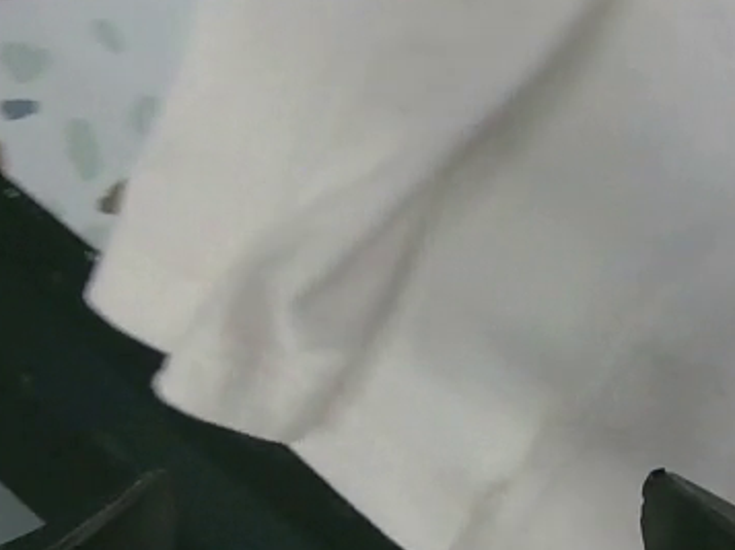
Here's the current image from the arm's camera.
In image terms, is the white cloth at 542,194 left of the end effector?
no
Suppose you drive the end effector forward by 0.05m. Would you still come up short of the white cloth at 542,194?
yes
